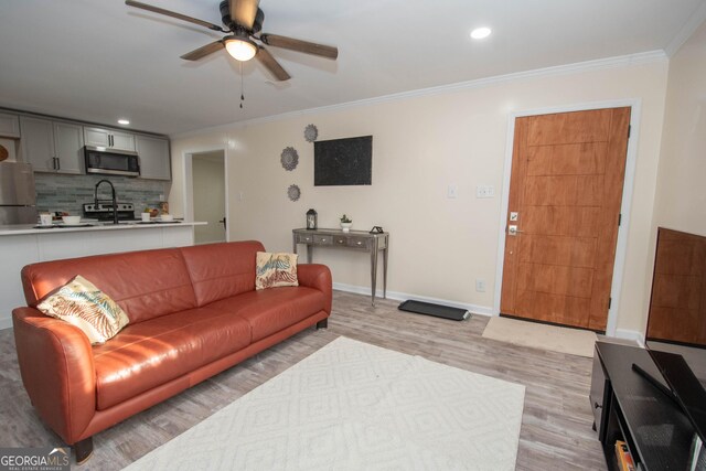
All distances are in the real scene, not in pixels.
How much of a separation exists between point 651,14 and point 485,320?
2605 millimetres

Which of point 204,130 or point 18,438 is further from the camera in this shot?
point 204,130

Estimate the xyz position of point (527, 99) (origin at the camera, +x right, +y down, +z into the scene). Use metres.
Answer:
(1.65, -1.28, 2.97)

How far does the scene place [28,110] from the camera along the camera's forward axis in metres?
4.37

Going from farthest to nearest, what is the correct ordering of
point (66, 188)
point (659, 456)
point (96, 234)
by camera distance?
point (66, 188) > point (96, 234) > point (659, 456)

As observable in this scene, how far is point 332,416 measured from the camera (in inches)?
68.2

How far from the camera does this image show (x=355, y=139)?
151 inches

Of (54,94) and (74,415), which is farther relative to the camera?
(54,94)

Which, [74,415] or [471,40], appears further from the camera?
[471,40]

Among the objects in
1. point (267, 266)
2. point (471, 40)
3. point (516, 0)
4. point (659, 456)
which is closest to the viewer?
point (659, 456)

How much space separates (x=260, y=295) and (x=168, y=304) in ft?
2.16

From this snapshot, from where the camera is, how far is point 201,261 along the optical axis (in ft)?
8.42

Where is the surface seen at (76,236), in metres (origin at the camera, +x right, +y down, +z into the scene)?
(-2.92, 0.01, 3.33)

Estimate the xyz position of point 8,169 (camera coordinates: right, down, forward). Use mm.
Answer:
(-4482, -861, 4102)

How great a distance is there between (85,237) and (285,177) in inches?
94.4

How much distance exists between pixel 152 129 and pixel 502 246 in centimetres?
586

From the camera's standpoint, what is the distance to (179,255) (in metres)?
2.48

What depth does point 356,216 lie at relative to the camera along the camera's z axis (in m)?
4.04

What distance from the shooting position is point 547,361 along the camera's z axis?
239cm

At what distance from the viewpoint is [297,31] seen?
7.53 feet

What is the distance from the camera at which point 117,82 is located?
10.8 feet

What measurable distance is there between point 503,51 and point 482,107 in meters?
0.68

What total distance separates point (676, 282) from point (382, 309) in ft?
8.21
